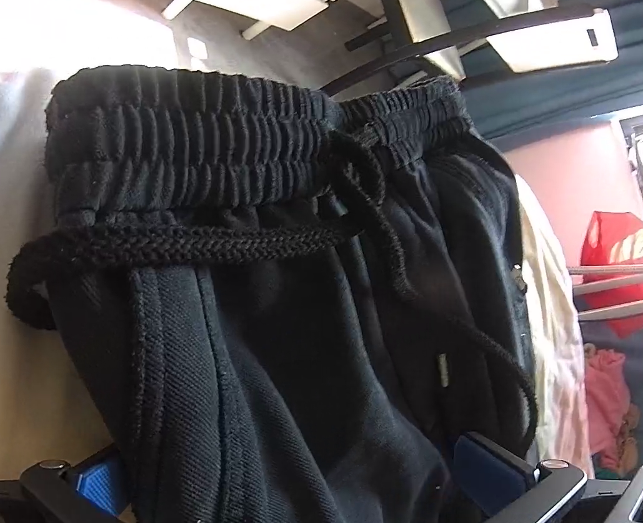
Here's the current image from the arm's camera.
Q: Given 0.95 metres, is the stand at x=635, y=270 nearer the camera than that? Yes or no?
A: no
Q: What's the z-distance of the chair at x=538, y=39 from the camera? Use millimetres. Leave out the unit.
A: 1187
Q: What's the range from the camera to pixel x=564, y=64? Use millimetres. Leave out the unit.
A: 1331
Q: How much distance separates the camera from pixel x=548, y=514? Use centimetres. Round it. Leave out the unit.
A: 7
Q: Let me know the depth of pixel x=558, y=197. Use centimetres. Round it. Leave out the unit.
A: 181
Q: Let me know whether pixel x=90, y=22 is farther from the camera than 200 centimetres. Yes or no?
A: no
